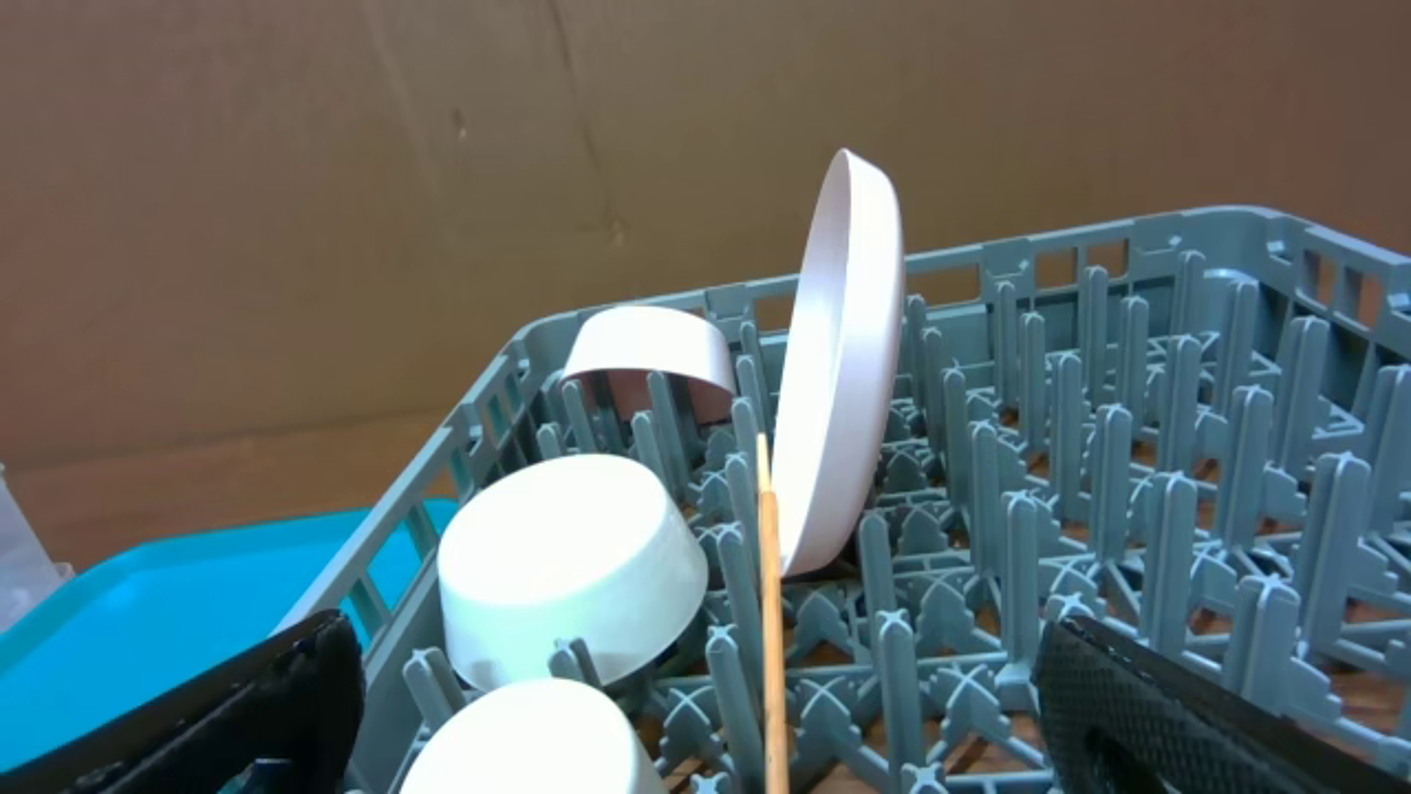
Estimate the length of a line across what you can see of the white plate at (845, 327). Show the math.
True size ~ 15.4 cm
Edge pixels: (809, 569), (870, 163)
Size in the image = sqrt((870 - 809)**2 + (569 - 163)**2) = 411 px
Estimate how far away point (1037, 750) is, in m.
0.249
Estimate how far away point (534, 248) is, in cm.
61.2
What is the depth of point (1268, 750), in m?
0.060
